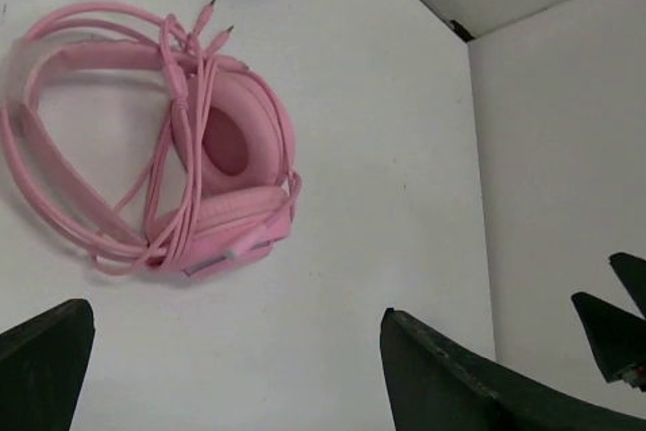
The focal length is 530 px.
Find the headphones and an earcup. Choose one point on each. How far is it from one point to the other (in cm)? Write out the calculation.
Headphones: at (226, 124), depth ≈ 39.3 cm
Earcup: at (242, 156), depth ≈ 39.9 cm
Offset in the image plane ≈ 2.5 cm
Depth offset = 39.9 - 39.3 = 0.6 cm
Distance = √(offset in the image plane² + depth offset²) = √(2.5² + 0.6²) = 2.6 cm
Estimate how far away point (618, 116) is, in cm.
78.9
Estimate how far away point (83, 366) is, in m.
0.145
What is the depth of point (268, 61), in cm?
53.9
